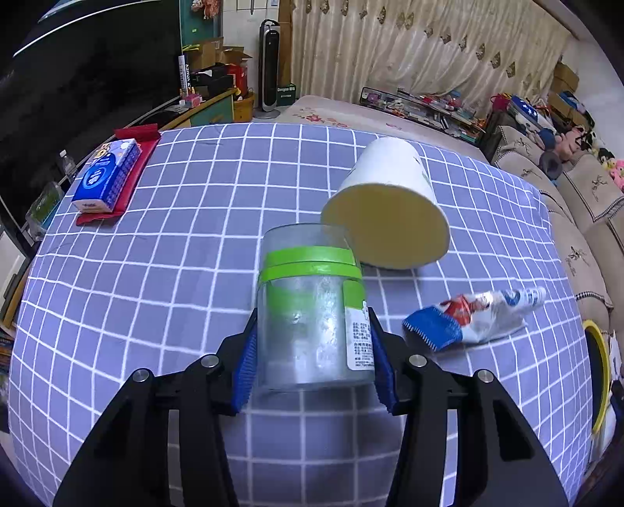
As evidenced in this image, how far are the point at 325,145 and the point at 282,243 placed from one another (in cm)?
14.3

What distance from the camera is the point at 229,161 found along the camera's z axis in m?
0.19

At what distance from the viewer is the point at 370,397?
3.97 inches

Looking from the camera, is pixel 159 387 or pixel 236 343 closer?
pixel 159 387

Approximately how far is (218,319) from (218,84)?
1842 mm

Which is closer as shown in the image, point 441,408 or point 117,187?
point 441,408

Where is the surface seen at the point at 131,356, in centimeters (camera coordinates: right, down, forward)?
(-9.8, 5.4, 9.6)

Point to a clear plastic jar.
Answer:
(312, 311)

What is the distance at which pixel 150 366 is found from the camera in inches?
3.77

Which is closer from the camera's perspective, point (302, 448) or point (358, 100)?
point (302, 448)

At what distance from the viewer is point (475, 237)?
0.17 m

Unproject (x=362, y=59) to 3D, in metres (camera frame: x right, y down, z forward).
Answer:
(0.513, -1.946, 1.717)

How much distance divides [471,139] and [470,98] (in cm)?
54.9

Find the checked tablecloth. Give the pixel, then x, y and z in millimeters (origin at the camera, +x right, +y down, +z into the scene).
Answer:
(155, 273), at (-97, 10, 128)

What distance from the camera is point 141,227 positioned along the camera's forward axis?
0.15m

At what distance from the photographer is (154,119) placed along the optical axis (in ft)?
3.39

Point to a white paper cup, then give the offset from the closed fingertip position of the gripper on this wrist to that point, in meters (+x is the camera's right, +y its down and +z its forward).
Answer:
(390, 218), offset (0.040, -0.054, -0.019)

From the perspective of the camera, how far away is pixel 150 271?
12.8 cm

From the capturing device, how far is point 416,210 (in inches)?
4.05

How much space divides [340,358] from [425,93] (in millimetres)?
2678
